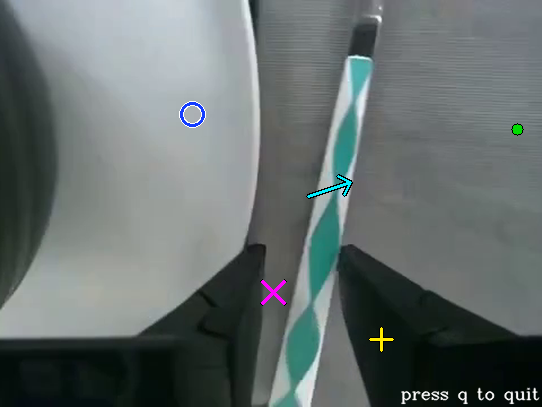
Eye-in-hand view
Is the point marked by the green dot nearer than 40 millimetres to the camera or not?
no
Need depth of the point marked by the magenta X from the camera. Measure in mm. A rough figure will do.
132
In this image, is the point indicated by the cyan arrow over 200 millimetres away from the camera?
no
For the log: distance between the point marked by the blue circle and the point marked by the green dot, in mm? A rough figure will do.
91
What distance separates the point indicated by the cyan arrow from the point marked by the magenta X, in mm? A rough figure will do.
50
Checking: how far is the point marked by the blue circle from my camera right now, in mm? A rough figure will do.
114
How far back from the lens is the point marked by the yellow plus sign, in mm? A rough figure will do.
76
